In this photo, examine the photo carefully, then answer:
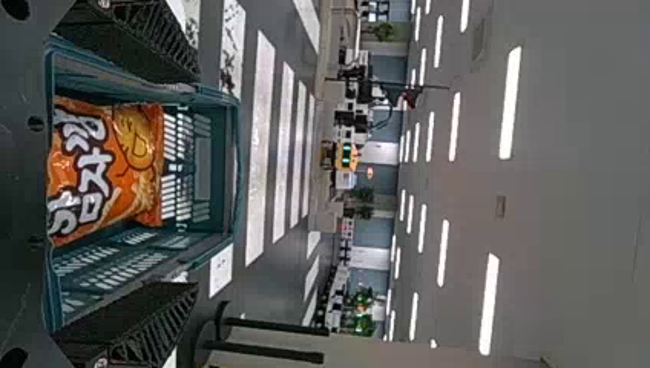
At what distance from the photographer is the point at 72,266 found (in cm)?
33.6

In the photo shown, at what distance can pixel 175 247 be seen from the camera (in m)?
0.403

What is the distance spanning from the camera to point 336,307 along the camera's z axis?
9.590m

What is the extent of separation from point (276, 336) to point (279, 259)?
5.438ft

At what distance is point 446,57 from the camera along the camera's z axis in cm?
721.9

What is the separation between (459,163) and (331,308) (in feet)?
18.527

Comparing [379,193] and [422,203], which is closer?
[422,203]

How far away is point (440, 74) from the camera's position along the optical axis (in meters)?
7.672

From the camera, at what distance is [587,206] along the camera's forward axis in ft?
7.879

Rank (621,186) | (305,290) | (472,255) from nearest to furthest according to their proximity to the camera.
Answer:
(621,186), (472,255), (305,290)

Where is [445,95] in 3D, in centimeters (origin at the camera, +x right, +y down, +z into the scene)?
(258.3, -186.5, 712.7)

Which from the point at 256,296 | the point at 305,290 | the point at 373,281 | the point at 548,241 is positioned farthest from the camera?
the point at 373,281

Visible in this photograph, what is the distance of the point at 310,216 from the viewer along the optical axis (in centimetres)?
669.1

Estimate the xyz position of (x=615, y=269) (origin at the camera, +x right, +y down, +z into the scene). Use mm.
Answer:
(1848, 553, 2096)

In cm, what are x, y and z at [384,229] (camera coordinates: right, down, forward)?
(237.7, 189.4, 1345.5)

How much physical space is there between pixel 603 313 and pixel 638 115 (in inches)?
50.76

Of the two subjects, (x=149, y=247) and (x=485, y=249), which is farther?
(x=485, y=249)

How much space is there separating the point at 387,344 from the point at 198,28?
9.334ft

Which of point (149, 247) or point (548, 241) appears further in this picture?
point (548, 241)

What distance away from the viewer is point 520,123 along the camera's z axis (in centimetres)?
357.1

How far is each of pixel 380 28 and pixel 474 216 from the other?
33.178 ft

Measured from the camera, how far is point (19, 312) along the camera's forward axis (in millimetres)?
116

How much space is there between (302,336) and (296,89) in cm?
322.8
